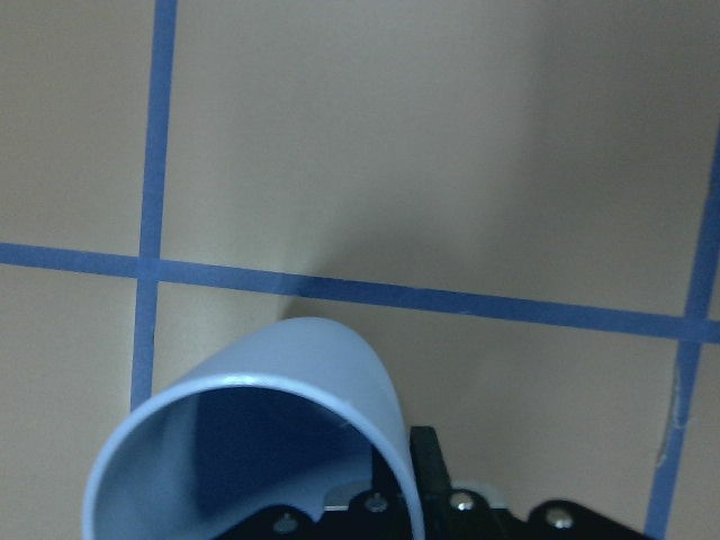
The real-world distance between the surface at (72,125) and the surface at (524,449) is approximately 267 millimeters.
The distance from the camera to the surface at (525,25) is 229 millimeters.
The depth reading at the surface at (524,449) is 248 millimeters.
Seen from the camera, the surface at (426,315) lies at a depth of 245 millimeters.
